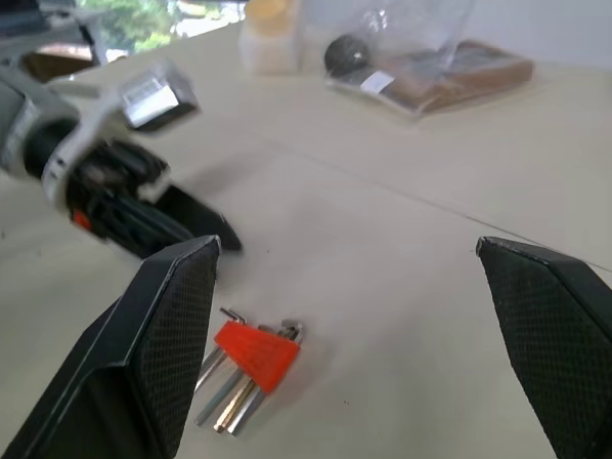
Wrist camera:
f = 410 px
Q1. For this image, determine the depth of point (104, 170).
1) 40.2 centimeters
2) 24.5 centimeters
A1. 2) 24.5 centimeters

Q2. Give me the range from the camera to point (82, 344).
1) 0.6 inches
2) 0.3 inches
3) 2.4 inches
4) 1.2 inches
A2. 3) 2.4 inches

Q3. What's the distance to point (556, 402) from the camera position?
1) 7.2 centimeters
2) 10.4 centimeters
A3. 1) 7.2 centimeters

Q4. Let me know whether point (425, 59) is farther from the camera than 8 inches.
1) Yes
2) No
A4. 1) Yes

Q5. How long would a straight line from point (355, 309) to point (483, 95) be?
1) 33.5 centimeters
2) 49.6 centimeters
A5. 1) 33.5 centimeters

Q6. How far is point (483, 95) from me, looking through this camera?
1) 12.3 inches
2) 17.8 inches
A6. 2) 17.8 inches

